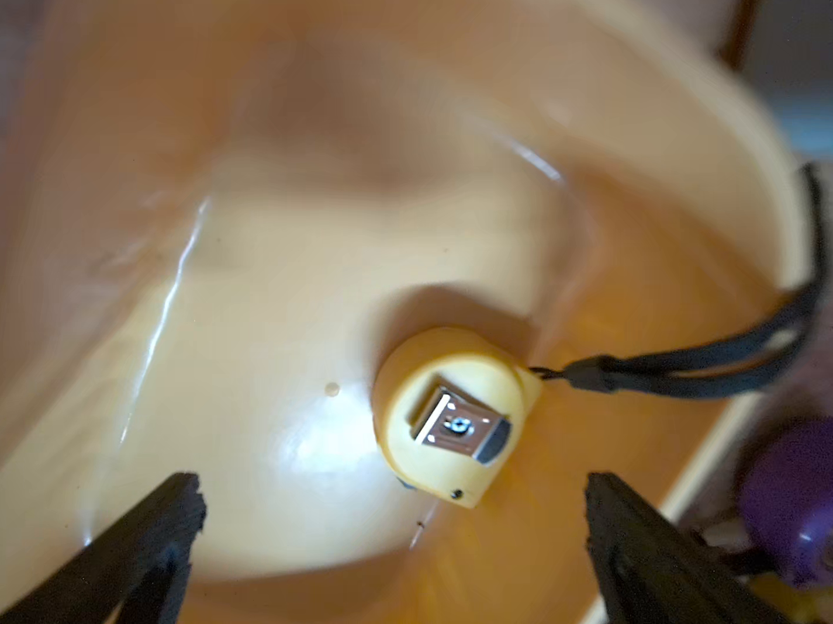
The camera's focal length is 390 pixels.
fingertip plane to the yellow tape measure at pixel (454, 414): 0.04 m.
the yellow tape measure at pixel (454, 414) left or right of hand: Right.
